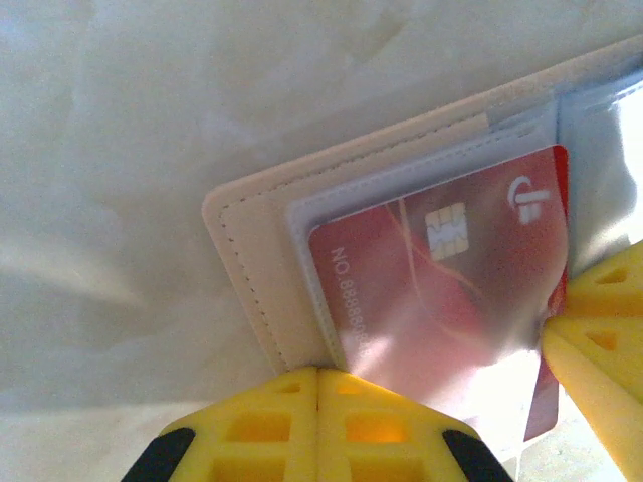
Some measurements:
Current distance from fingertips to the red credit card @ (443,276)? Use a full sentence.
Distance from the claw tips to the red credit card @ (443,276) is estimated at 4.0 cm.
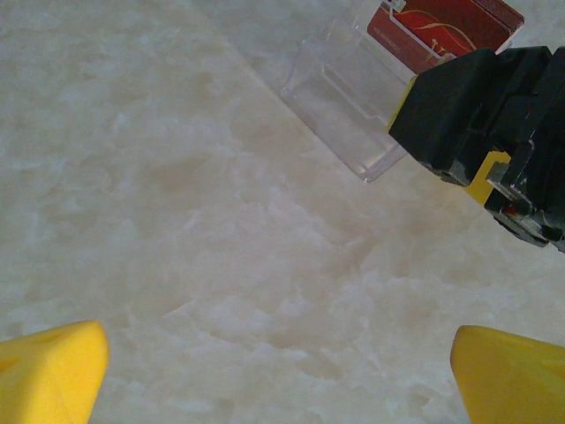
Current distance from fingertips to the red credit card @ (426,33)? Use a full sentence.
Distance from the claw tips to the red credit card @ (426,33) is estimated at 24.3 cm.
